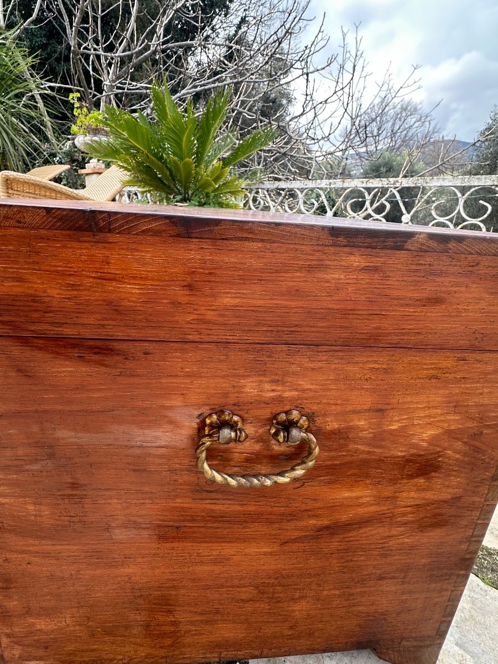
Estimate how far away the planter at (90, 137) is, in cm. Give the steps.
Opposite edges: (77, 148), (105, 128)
Real span ≈ 31.7 cm
Span in pixels = √((105 - 77)² + (148 - 128)²) = 34 px
Focal length ≈ 390 px
Distance = focal length × real span / span in pixels = 390 × 31.7 / 34 = 363.6 cm
